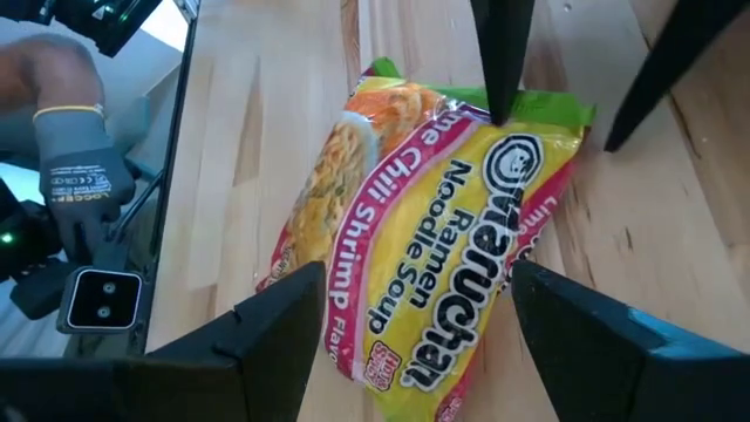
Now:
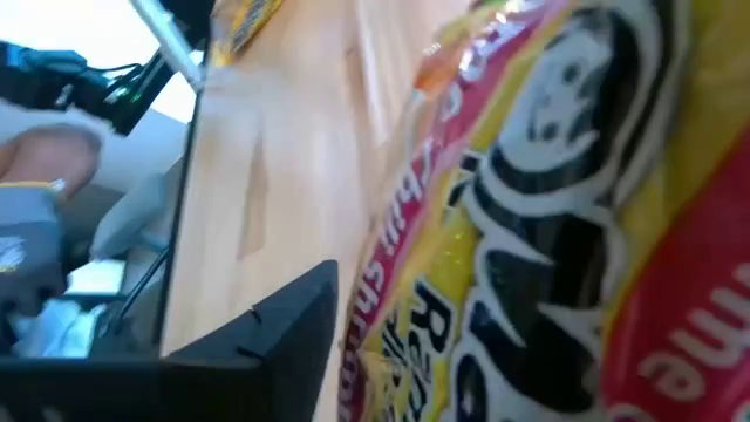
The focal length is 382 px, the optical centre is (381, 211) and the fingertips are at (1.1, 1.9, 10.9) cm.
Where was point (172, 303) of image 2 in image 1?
[171, 210]
